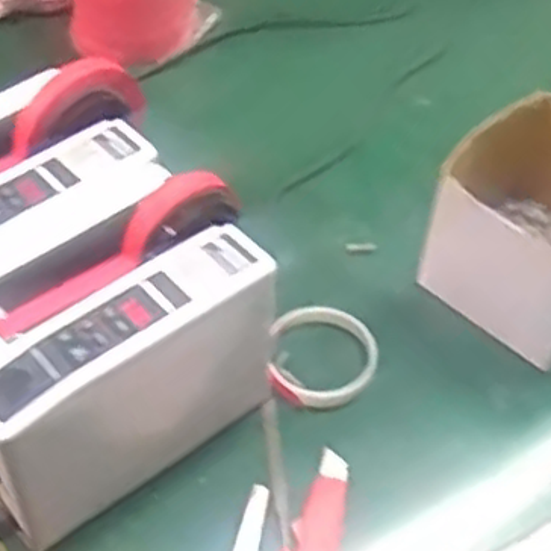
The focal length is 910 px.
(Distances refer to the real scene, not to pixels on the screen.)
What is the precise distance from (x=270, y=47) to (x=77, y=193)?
421 mm

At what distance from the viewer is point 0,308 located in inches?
22.43

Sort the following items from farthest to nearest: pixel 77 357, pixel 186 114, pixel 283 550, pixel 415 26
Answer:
pixel 415 26
pixel 186 114
pixel 283 550
pixel 77 357

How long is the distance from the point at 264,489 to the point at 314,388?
0.099 meters

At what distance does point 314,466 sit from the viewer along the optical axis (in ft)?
2.132

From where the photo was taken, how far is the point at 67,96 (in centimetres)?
64.6

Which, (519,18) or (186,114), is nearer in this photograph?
(186,114)

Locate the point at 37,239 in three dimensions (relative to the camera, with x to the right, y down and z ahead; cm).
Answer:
(-15.8, -2.4, 58.8)

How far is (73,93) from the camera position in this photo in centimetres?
64.8

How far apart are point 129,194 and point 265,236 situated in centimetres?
15.5

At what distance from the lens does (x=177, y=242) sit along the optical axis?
58.6 centimetres

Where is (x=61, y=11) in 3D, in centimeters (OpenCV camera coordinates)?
(-23.3, -28.7, 98.0)

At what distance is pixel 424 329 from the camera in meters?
0.737

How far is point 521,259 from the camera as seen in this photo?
25.05 inches

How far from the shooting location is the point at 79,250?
0.591m

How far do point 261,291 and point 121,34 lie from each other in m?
0.430

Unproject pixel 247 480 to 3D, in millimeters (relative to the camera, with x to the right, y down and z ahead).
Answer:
(-20, 144, 634)

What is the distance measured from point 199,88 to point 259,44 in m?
0.101

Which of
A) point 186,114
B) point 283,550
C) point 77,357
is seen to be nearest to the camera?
point 77,357

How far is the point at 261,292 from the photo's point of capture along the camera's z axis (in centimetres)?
58.3

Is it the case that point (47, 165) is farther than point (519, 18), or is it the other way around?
point (519, 18)

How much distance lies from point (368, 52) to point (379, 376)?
392 millimetres
